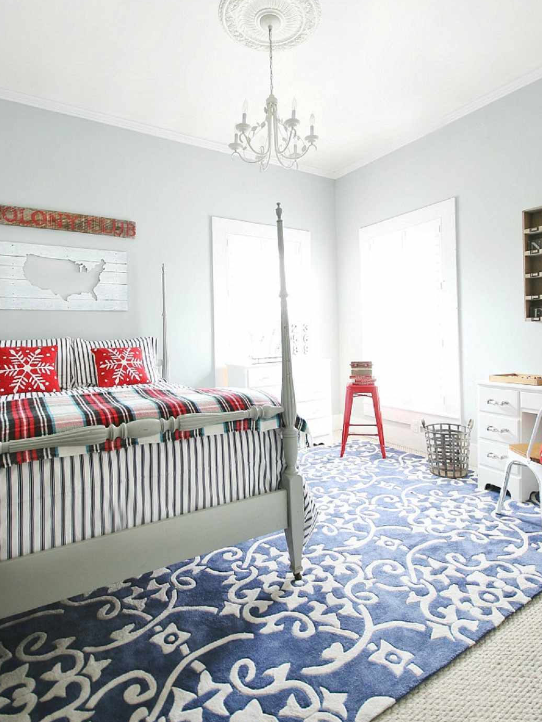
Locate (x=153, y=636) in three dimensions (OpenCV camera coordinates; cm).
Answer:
(-41, 96, 167)

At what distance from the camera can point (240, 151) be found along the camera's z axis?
4.24m

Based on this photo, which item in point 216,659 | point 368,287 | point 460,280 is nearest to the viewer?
point 216,659

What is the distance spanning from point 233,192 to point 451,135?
191 cm

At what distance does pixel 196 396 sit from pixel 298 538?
2.41 ft

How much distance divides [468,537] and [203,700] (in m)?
1.54

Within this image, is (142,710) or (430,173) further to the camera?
(430,173)

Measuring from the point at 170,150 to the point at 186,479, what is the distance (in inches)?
126

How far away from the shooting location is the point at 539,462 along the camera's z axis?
2289mm

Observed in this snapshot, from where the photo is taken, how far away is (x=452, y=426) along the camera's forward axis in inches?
151

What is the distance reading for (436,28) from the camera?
2671 millimetres

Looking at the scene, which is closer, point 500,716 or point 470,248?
point 500,716

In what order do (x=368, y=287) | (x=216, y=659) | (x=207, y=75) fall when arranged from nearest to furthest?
(x=216, y=659)
(x=207, y=75)
(x=368, y=287)

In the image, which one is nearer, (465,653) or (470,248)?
(465,653)

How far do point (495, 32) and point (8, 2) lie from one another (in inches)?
106

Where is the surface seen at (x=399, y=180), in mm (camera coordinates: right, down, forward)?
(1172, -1646, 4246)

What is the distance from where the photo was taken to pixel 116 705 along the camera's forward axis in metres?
1.36

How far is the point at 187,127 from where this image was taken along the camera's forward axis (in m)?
3.88

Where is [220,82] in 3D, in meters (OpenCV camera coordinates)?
(-0.35, -1.92, 3.22)

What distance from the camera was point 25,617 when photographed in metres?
1.81

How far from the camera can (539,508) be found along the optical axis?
8.93 feet

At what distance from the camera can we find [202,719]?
131 centimetres

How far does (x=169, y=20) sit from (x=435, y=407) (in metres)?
3.34
